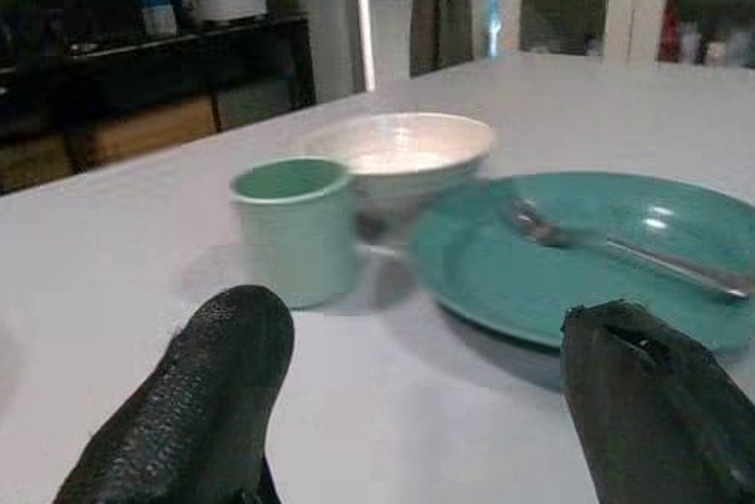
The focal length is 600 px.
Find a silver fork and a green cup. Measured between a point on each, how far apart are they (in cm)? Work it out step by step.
Silver fork: pixel (545, 232), depth ~ 42.1 cm
Green cup: pixel (293, 203), depth ~ 34.8 cm
Gap across the image ~ 16.8 cm
Depth gap = 42.1 - 34.8 = 7.3 cm
Straight-line distance = sqrt(gap across the image**2 + depth gap**2) = sqrt(16.8**2 + 7.3**2) = 18.3 cm
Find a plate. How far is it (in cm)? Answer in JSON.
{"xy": [510, 284], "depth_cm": 38.1}
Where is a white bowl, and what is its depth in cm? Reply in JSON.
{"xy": [402, 154], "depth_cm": 54.2}
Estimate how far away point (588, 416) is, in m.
0.092
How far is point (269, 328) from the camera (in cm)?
9.2
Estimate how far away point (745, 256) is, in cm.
36.4
